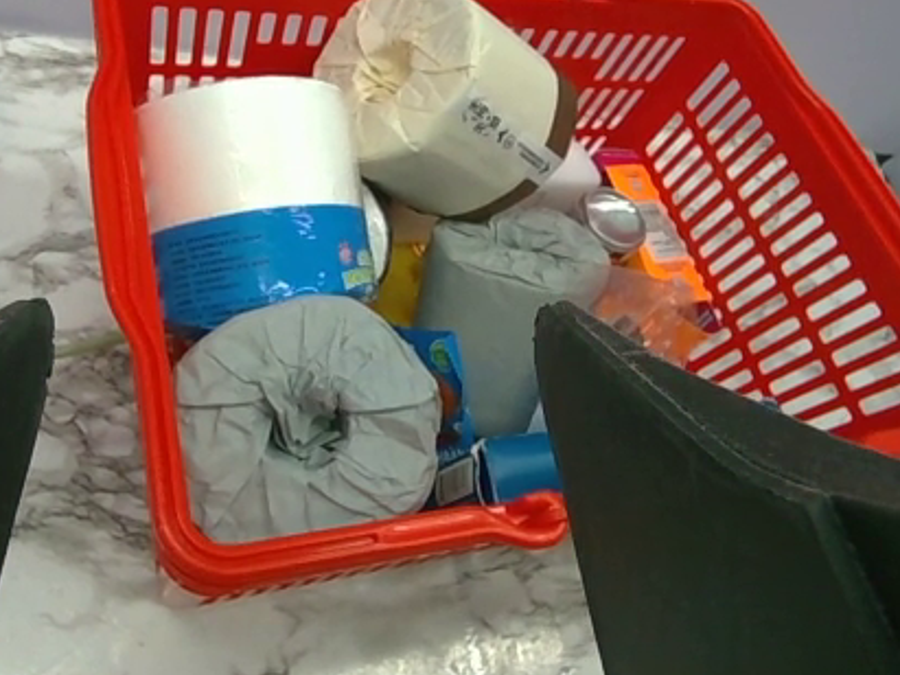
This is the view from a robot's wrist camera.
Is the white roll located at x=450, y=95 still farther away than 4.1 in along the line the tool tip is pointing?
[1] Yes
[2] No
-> [1]
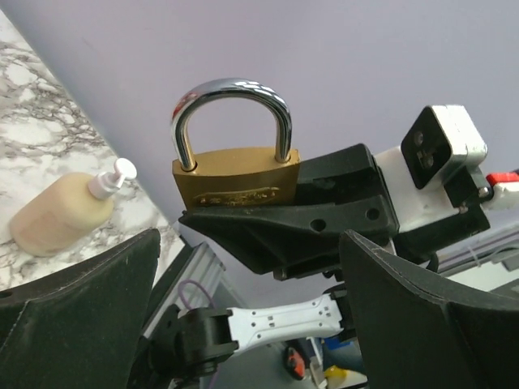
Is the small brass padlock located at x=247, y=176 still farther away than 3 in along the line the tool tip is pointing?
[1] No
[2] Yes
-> [1]
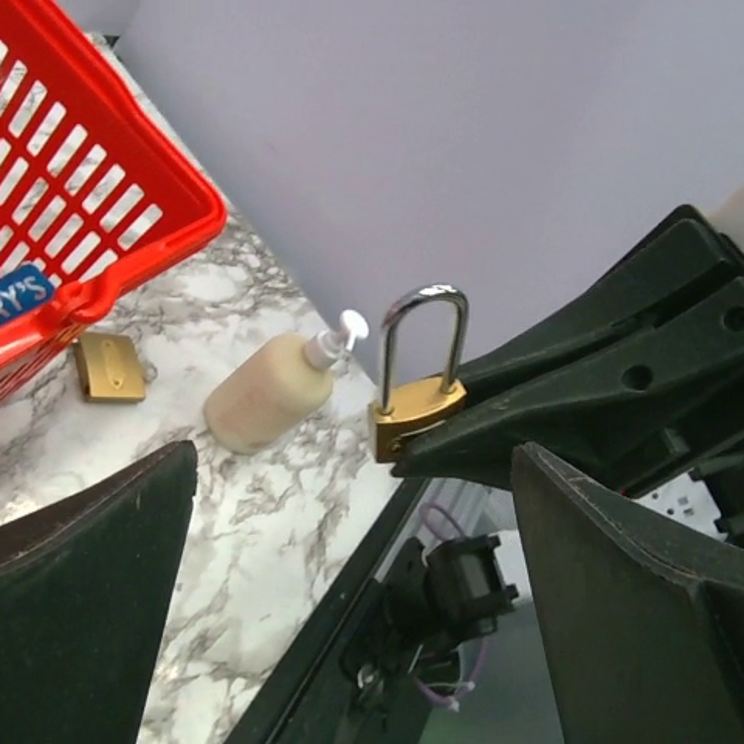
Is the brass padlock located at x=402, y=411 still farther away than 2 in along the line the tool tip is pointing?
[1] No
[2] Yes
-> [1]
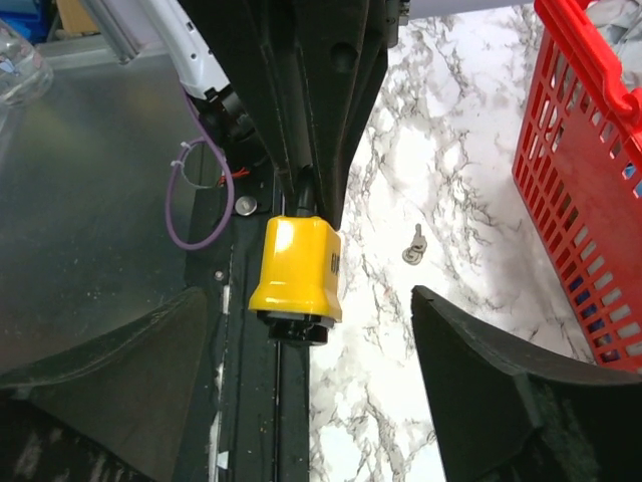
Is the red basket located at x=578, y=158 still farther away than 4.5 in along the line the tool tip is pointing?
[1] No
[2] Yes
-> [2]
